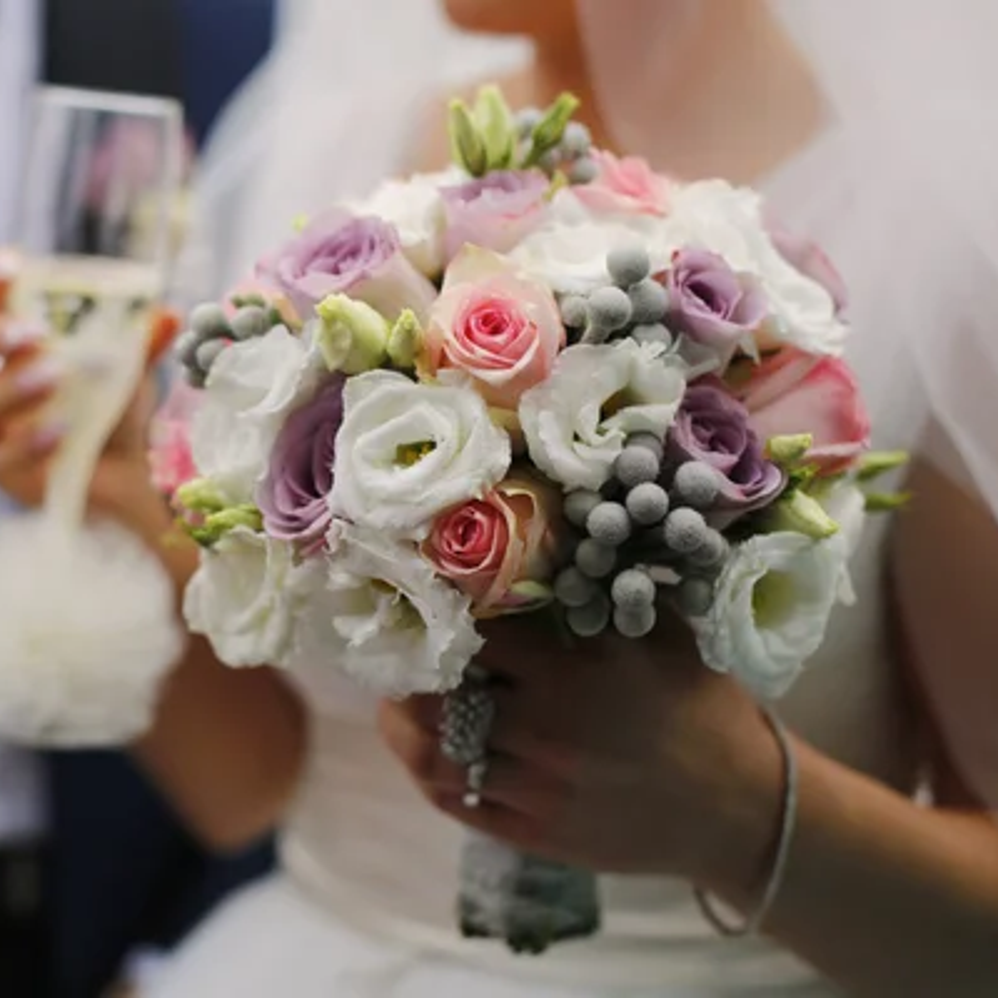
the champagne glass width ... 5.6 centimeters
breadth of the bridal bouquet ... 24.3 centimeters
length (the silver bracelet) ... 6.8 centimeters
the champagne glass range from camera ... 89.7 centimeters
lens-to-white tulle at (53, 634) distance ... 87.3 centimeters
